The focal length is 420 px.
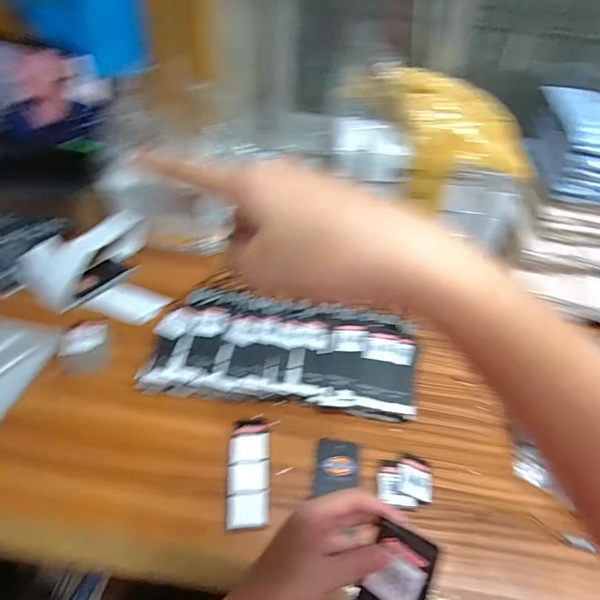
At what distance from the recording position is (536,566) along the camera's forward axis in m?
0.42

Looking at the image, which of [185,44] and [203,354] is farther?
[185,44]

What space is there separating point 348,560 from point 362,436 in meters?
0.21

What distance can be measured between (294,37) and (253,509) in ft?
2.42

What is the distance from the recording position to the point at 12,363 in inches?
22.32

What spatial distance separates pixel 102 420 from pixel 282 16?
26.71 inches

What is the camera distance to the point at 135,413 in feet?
1.77

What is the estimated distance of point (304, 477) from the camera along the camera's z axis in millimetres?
467

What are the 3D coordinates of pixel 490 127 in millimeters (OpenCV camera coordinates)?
(277, -252, 596)

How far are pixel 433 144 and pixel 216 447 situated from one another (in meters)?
0.52

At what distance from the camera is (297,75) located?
2.533 ft

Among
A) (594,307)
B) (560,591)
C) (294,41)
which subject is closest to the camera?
(560,591)

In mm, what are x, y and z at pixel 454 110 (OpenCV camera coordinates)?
(220, -268, 583)

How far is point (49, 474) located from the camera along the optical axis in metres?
0.45

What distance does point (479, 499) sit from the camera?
0.47 metres

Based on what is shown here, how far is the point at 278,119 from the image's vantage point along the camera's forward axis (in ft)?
2.60

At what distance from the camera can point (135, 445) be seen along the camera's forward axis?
0.52 meters

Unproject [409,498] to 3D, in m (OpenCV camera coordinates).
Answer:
(0.119, 0.215, 0.452)

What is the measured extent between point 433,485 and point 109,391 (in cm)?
40.5

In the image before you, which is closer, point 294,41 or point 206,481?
point 206,481

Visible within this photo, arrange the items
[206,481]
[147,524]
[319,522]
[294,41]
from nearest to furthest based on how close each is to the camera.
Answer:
[319,522], [147,524], [206,481], [294,41]

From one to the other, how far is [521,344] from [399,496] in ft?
1.18

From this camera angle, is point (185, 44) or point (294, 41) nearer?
point (185, 44)
